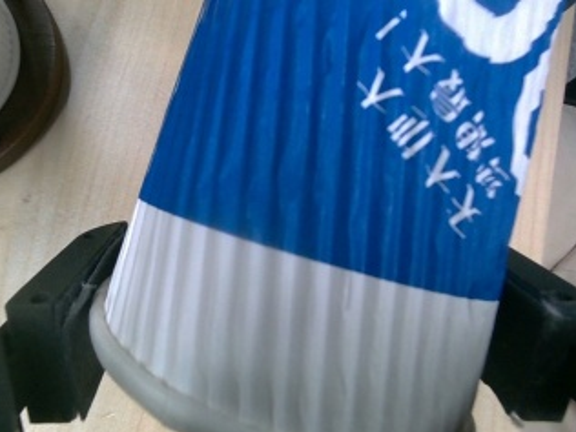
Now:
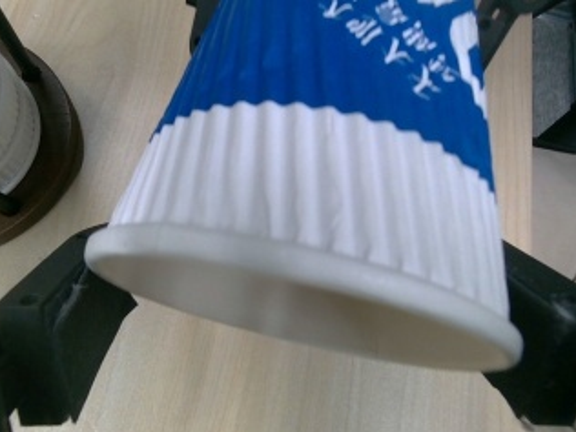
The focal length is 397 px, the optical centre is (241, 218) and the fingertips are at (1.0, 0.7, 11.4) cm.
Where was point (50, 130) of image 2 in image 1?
[30, 53]
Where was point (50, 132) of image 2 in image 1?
[30, 55]
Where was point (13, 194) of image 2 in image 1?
out of view
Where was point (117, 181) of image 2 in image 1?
[109, 116]
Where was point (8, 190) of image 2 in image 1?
out of view
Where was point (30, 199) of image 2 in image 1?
[10, 133]
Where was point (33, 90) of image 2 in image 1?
[10, 4]
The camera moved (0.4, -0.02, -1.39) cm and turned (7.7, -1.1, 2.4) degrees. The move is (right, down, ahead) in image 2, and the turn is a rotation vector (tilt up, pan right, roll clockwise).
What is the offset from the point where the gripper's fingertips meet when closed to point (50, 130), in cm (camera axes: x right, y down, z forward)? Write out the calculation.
In image 1: (30, 53)
Lens distortion: small
Without the rotation = (30, 53) rotated by (-7.7, 1.1, -2.4) degrees = (43, 122)
Disparity in y = 122 − 130 = -8 px, too small to triangulate
Depth by eye ≈ 18.0 cm
Right of the camera = (x − centre x) × depth ÷ focal length = (50 − 241) × 18.0 ÷ 397 = -8.7 cm
Down from the camera = (y − centre y) × depth ÷ focal length = (130 − 218) × 18.0 ÷ 397 = -4.0 cm
From the fingertips = (right, down, depth) − fingertips = (-8.7, -4.0, 18.0) − (1.0, 0.7, 11.4) = (-9.7, -4.7, 6.6) cm
Between the fingers? no
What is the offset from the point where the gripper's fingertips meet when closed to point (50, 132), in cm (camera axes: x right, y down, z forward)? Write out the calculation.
In image 1: (30, 55)
Lens distortion: small
Without the rotation = (30, 55) rotated by (-7.7, 1.1, -2.4) degrees = (43, 124)
Disparity in y = 124 − 132 = -8 px, too small to triangulate
Depth by eye ≈ 17.9 cm
Right of the camera = (x − centre x) × depth ÷ focal length = (50 − 241) × 17.9 ÷ 397 = -8.6 cm
Down from the camera = (y − centre y) × depth ÷ focal length = (132 − 218) × 17.9 ÷ 397 = -3.9 cm
From the fingertips = (right, down, depth) − fingertips = (-8.6, -3.9, 17.9) − (1.0, 0.7, 11.4) = (-9.6, -4.6, 6.5) cm
Between the fingers? no
